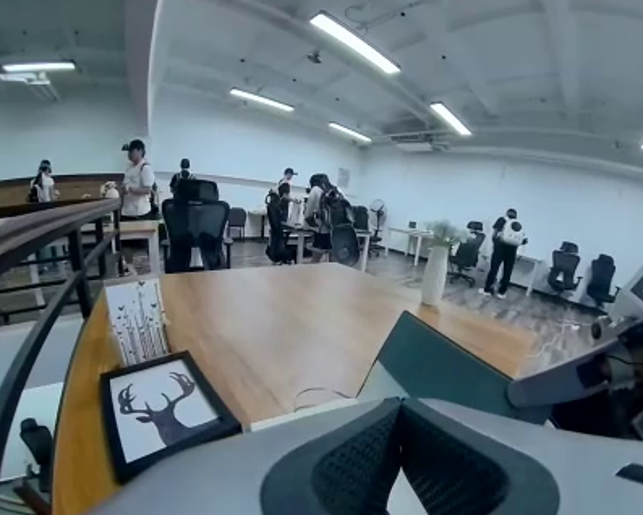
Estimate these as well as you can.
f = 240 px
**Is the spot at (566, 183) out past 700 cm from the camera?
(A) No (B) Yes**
A

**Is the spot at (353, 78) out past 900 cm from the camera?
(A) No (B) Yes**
A

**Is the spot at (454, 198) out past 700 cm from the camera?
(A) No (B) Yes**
A

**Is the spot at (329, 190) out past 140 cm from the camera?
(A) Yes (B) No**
A

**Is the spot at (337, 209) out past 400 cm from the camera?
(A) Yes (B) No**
B

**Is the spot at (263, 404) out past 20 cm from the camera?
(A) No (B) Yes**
B

